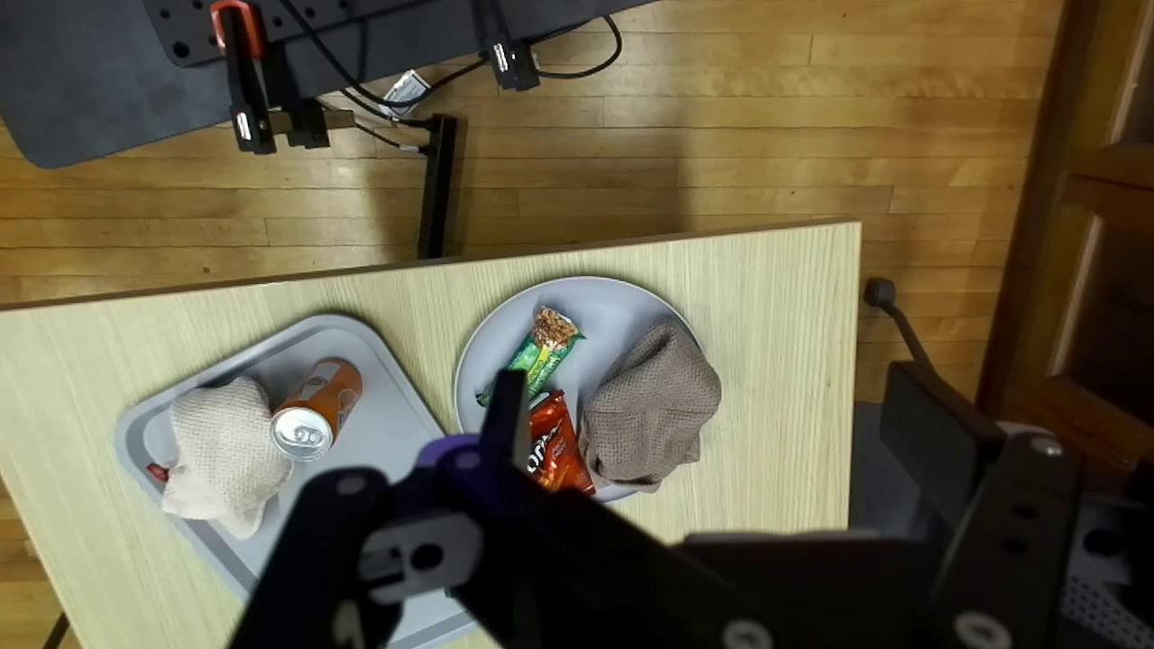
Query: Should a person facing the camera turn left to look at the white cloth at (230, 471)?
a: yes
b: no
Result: b
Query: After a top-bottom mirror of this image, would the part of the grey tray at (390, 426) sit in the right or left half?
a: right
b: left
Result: b
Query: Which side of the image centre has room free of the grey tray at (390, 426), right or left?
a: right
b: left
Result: a
